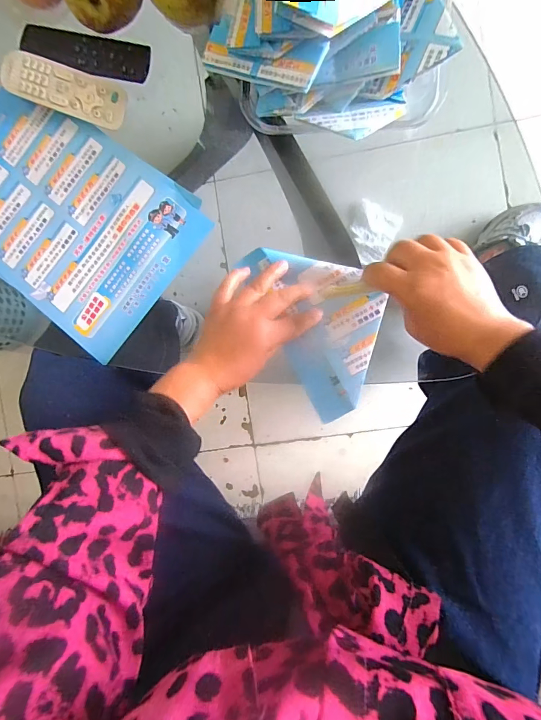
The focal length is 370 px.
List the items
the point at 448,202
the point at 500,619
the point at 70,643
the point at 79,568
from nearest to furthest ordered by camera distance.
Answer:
the point at 70,643 → the point at 79,568 → the point at 500,619 → the point at 448,202

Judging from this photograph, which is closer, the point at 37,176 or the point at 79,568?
the point at 79,568

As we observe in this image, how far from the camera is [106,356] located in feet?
1.426

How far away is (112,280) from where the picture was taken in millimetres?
433

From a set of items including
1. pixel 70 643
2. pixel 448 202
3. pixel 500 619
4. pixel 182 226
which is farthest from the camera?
pixel 448 202

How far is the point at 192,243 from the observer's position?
0.422 meters

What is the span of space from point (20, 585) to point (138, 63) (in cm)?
50.5

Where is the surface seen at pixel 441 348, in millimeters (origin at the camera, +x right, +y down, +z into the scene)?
(144, -10, 308)

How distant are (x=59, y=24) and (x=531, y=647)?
82.9 centimetres

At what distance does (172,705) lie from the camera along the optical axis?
0.166 metres

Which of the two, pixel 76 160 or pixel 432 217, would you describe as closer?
pixel 76 160

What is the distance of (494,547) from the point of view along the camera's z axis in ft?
1.135

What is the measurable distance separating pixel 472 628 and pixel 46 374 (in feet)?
1.615

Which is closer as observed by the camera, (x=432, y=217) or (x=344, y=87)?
(x=344, y=87)

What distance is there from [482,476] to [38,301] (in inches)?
20.71

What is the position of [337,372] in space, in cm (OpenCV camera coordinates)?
(7.2, 1.3, 39.7)

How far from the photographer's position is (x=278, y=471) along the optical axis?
0.832m

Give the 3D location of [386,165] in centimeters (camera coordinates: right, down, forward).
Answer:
(24.7, -41.5, 78.1)

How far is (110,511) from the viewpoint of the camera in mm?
265

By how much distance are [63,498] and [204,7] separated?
1.564 feet

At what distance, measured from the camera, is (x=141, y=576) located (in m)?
0.295

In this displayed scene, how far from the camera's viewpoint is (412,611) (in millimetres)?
260

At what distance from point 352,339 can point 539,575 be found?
282 millimetres
